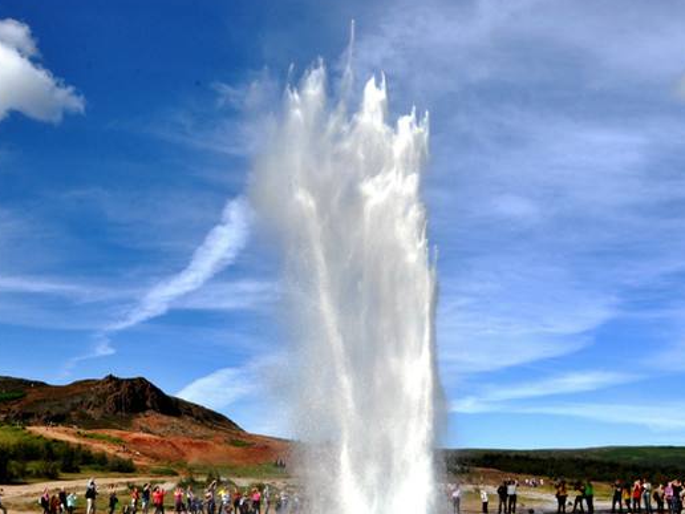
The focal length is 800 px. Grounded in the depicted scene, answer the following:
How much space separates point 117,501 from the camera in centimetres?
3749

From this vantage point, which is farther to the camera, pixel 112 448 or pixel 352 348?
pixel 112 448

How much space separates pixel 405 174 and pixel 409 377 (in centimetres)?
819

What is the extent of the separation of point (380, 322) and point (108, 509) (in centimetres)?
1633

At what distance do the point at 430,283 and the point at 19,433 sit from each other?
45.8 metres

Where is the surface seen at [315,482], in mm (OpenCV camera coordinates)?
(-1012, 8391, 29540)

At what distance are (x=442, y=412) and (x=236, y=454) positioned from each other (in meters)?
50.4

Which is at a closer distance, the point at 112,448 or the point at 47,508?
the point at 47,508

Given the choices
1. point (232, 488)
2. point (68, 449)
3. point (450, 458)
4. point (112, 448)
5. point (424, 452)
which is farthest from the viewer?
point (112, 448)

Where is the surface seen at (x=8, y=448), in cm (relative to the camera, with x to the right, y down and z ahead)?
(-2216, 1270, 5247)

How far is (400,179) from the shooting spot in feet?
105

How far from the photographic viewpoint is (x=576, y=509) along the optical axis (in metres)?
37.5

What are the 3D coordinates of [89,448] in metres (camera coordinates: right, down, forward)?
(-20.24, 15.31, 63.40)

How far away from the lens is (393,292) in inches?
1206

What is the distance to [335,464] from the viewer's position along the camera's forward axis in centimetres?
2911

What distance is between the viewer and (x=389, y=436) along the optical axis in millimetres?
28527

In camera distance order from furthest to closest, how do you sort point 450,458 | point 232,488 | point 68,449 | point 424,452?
point 68,449
point 232,488
point 450,458
point 424,452

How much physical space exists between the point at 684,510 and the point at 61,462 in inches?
1528

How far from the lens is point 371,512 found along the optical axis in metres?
28.0

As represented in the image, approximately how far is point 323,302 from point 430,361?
4.67 metres

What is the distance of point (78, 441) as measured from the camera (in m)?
67.9

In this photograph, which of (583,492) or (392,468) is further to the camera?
(583,492)

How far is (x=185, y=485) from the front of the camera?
44.8m
